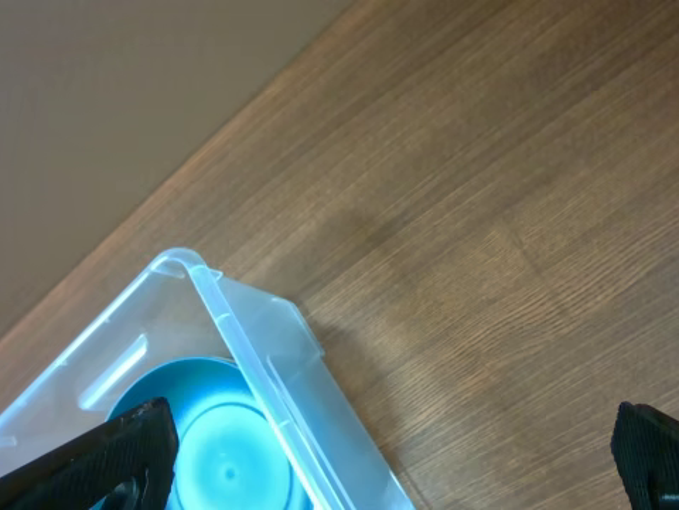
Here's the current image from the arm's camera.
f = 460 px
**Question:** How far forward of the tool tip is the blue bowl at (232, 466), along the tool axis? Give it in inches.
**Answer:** 7.8 inches

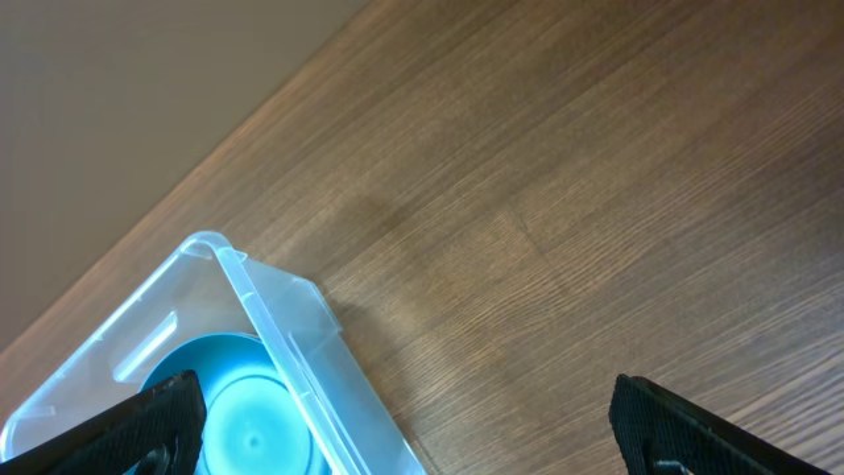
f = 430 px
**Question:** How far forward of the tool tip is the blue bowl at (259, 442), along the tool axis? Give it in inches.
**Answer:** 7.7 inches

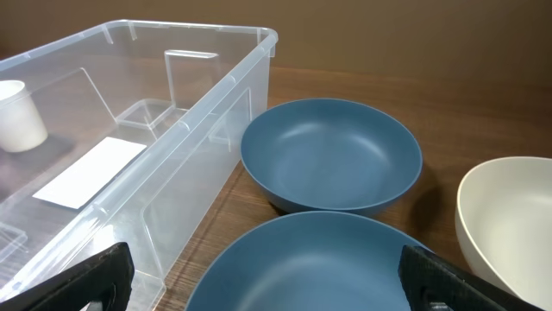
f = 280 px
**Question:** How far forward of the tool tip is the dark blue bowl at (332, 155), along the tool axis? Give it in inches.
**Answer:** 10.7 inches

